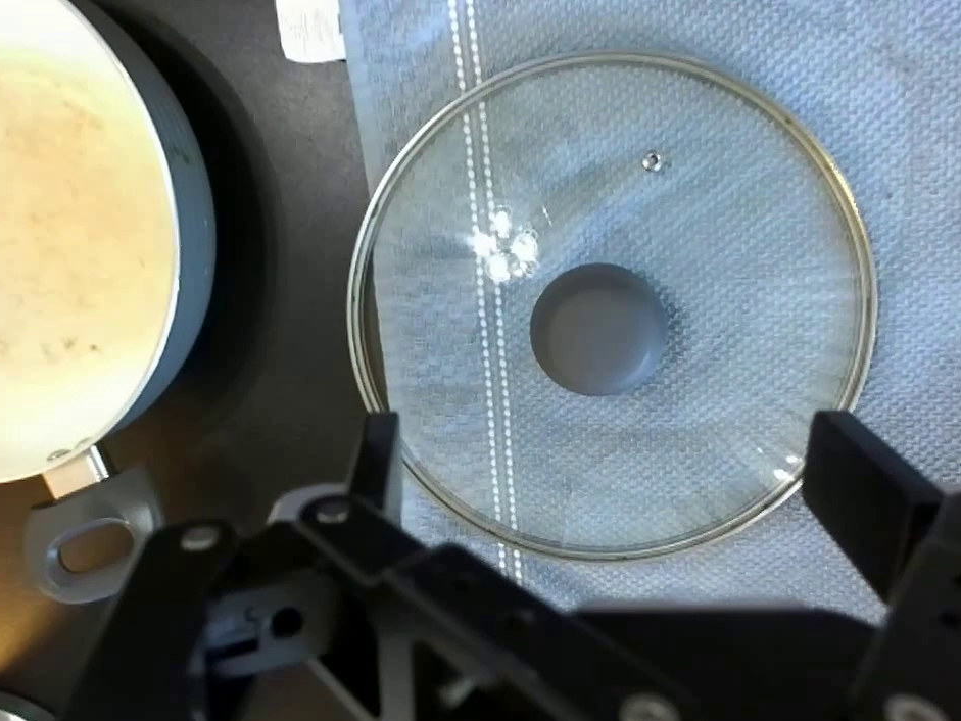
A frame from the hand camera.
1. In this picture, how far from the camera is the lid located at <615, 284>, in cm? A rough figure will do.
34 cm
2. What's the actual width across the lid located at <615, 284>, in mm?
265 mm
